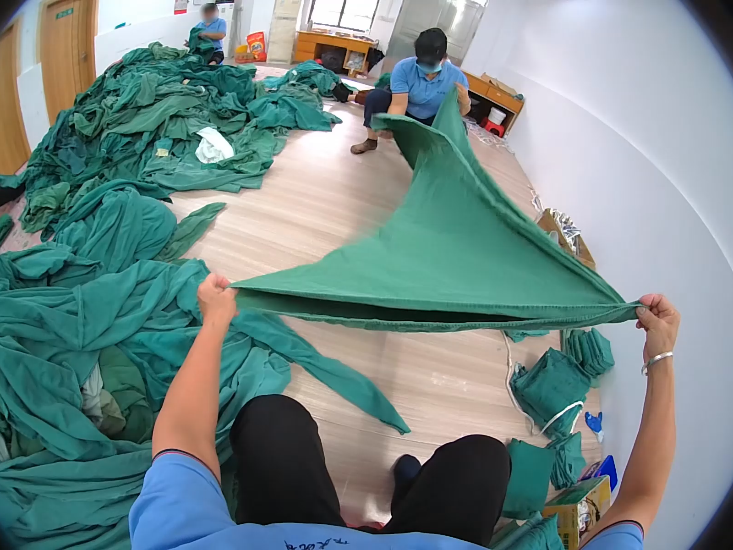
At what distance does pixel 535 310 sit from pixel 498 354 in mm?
679

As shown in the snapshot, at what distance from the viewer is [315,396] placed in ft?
2.377

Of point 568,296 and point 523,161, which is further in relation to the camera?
point 523,161

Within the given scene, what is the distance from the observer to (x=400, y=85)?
47.49 inches

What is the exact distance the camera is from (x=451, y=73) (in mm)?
1119

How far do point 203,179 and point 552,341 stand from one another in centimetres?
172.5

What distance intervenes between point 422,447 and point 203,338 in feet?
2.183

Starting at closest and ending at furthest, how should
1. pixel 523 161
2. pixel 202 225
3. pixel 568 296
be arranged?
pixel 568 296 → pixel 202 225 → pixel 523 161

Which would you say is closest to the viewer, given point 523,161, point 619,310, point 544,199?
point 619,310

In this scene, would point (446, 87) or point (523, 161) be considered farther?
point (523, 161)

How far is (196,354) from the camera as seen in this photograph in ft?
1.062

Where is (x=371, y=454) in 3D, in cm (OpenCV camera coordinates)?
(1.9, 49.4, 66.3)

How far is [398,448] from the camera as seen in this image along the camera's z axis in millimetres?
687

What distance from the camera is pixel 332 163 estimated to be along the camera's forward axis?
4.861 ft

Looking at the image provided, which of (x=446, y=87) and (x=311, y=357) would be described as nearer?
(x=311, y=357)

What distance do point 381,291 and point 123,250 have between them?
2.678 ft

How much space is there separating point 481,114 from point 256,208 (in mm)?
2245

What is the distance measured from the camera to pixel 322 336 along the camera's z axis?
0.843 m

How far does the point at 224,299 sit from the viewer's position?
41.1 centimetres

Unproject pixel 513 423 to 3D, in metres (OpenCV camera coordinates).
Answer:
(0.512, 0.503, 0.775)

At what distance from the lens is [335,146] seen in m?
1.609

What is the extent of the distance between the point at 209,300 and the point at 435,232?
0.548 m

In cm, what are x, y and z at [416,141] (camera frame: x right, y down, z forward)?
(22.4, -59.0, 113.6)
